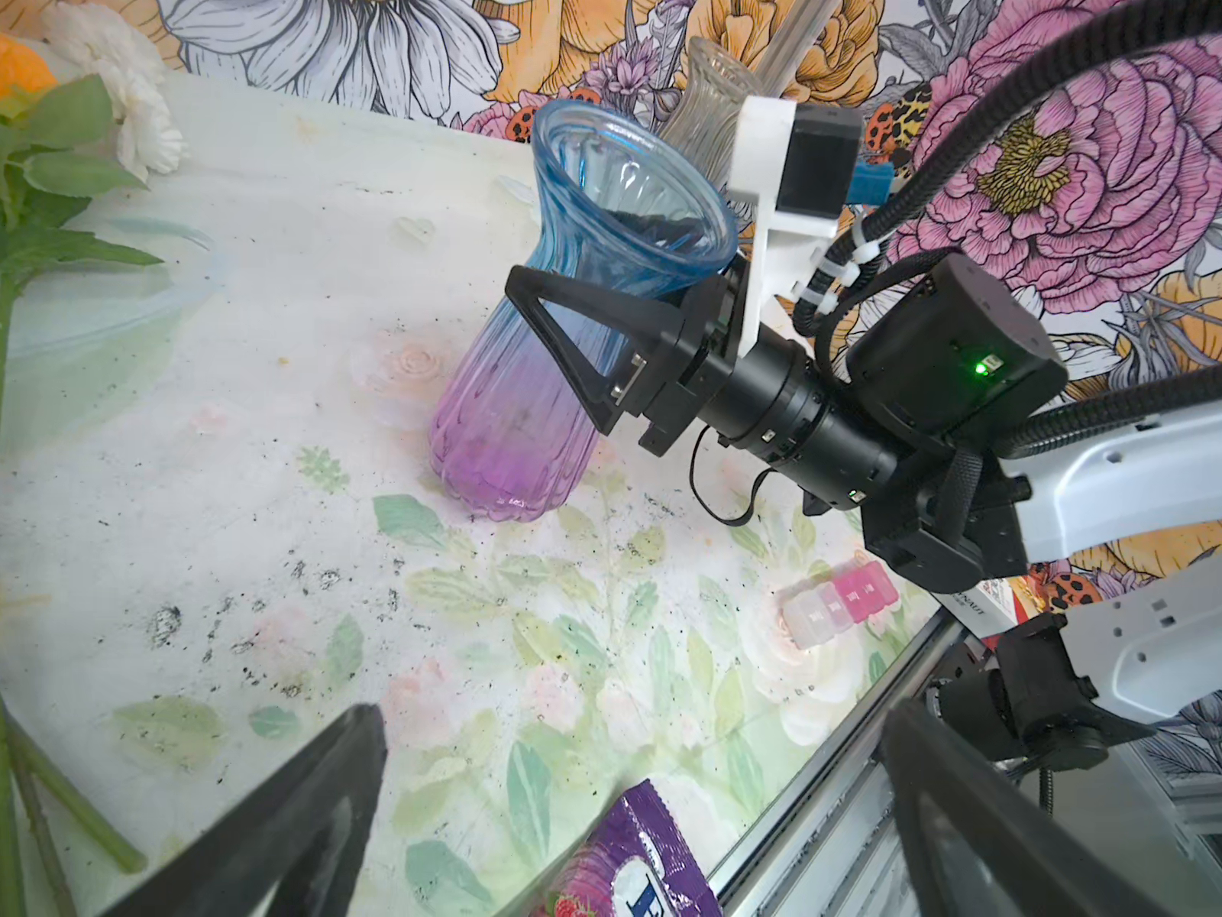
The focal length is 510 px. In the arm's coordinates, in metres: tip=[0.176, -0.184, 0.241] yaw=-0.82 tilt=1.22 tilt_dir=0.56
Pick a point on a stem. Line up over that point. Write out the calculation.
Stem: at (102, 832)
Going straight down, the gripper lands at: (406, 849)
Gap right in the picture: about -0.118 m
Gap up in the picture: about 0.002 m
Picture right, in the arm's axes = (cos(yaw), sin(yaw)) = (cos(-0.82), sin(-0.82)) = (0.682, -0.731)
Picture up, in the arm's axes = (-sin(yaw), cos(yaw)) = (0.731, 0.682)
Move = gap right * picture right + gap up * picture up = -0.118 * (0.682, -0.731) + 0.002 * (0.731, 0.682) = (-0.079, 0.088) m
New position = tip + move = (0.176, -0.184) + (-0.079, 0.088) = (0.097, -0.096) m
Length of the move = sqrt((-0.079)^2 + 0.088^2) = 0.118 m
Lined up before moving (within 0.02 m)? 0.118 >= 0.02, so no
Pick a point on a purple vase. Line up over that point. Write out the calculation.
Purple vase: at (622, 189)
Going straight down, the gripper lands at: (406, 849)
Gap right in the picture: about 0.006 m
Gap up in the picture: about 0.242 m
Picture right, in the arm's axes = (cos(yaw), sin(yaw)) = (cos(-0.82), sin(-0.82)) = (0.682, -0.731)
Picture up, in the arm's axes = (-sin(yaw), cos(yaw)) = (0.731, 0.682)
Move = gap right * picture right + gap up * picture up = 0.006 * (0.682, -0.731) + 0.242 * (0.731, 0.682) = (0.181, 0.161) m
New position = tip + move = (0.176, -0.184) + (0.181, 0.161) = (0.357, -0.023) m
Length of the move = sqrt(0.181^2 + 0.161^2) = 0.242 m
Lined up before moving (within 0.02 m)? 0.242 >= 0.02, so no
